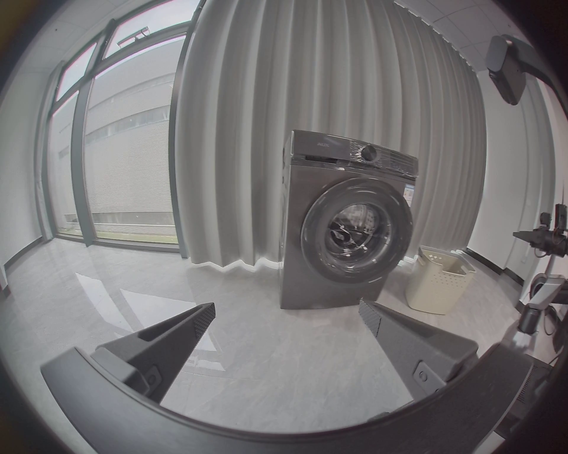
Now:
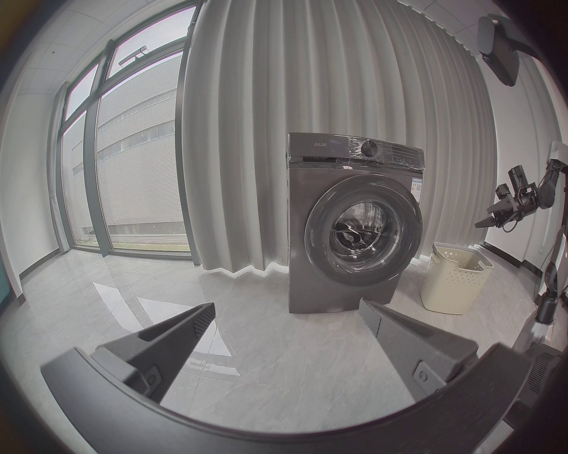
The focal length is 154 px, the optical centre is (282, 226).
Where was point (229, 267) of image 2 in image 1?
[218, 261]
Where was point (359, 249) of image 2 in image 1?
[350, 248]
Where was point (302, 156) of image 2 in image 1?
[304, 155]
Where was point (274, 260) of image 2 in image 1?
[264, 256]
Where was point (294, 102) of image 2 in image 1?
[295, 99]
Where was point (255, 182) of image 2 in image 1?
[250, 176]
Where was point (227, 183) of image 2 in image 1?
[221, 175]
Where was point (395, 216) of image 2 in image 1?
[388, 219]
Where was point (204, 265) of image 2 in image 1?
[192, 258]
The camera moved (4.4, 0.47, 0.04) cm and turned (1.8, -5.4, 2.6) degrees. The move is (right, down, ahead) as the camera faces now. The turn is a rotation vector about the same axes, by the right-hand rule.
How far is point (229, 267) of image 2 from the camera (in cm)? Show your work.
Match in image 1: (218, 261)
Lens distortion: small
Corrected for the turn = (218, 261) rotated by (-1.8, 5.4, -2.6) degrees = (236, 267)
Shift in x = 236 - 229 = 7 px, too small to triangulate
Depth ≈ 109.2 cm
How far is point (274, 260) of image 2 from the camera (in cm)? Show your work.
Match in image 1: (264, 256)
Lens distortion: small
Corrected for the turn = (264, 256) rotated by (-1.8, 5.4, -2.6) degrees = (280, 261)
Shift in x = 280 - 274 = 6 px, too small to triangulate
Depth ≈ 117.4 cm
